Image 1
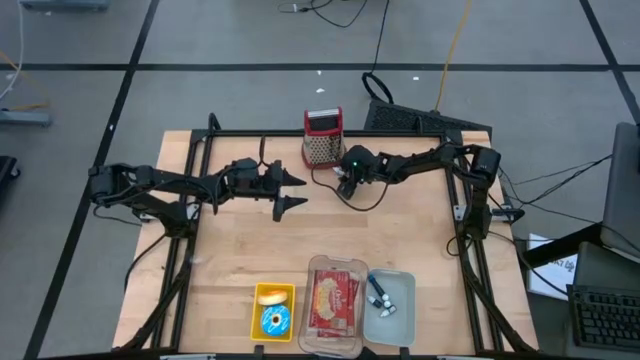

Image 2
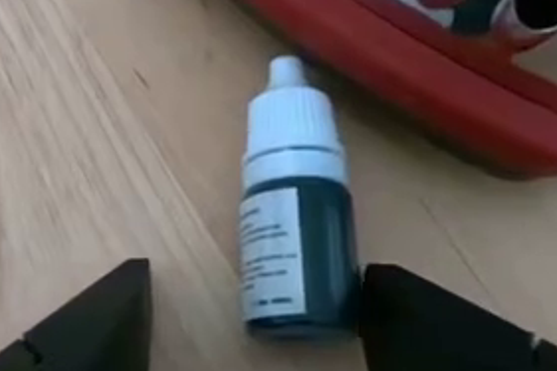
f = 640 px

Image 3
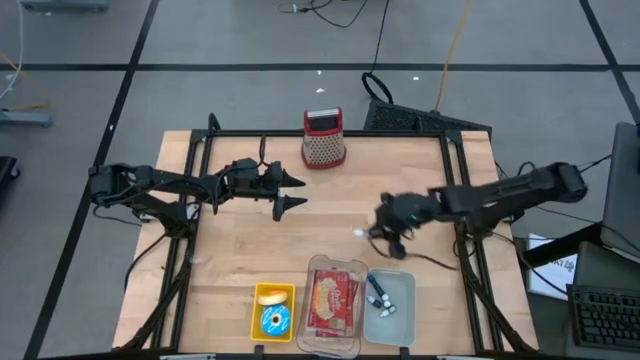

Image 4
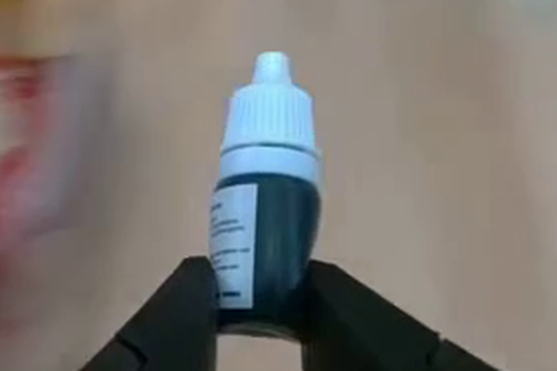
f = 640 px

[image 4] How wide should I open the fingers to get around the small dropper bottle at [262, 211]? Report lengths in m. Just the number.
0.017
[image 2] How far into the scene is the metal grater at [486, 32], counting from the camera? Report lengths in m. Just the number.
0.089
